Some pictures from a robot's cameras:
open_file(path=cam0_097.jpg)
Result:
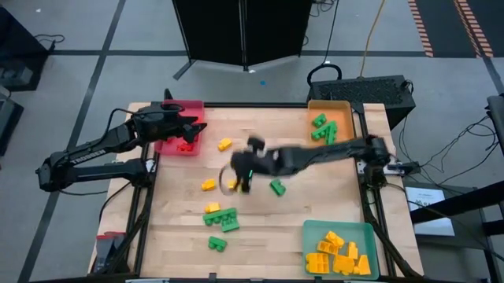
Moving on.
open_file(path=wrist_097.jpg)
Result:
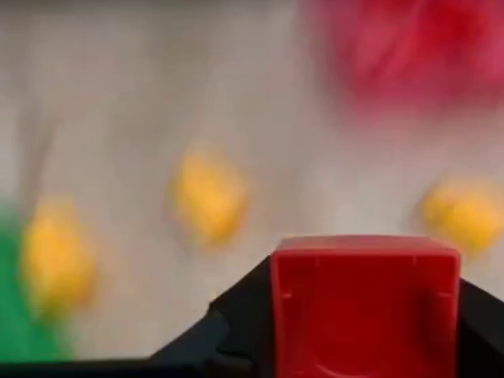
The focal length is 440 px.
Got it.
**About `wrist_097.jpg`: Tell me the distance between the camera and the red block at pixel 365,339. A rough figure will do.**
Roughly 7cm

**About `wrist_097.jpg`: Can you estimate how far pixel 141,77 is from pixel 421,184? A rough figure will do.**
Roughly 24cm

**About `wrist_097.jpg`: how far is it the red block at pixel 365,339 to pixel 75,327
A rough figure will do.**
Roughly 25cm

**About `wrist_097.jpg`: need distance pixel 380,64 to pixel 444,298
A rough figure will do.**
Roughly 28cm

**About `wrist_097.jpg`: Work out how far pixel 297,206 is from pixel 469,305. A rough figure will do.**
Roughly 25cm

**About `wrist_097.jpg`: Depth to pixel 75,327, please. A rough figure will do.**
Roughly 29cm

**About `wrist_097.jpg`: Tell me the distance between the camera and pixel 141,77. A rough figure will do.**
Roughly 37cm

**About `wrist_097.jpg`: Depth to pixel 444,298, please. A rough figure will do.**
Roughly 7cm

